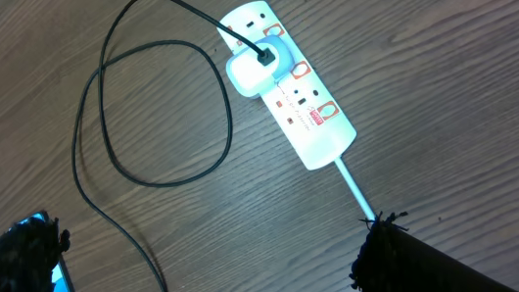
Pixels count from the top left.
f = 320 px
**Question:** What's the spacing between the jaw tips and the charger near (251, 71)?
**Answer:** 26.1 cm

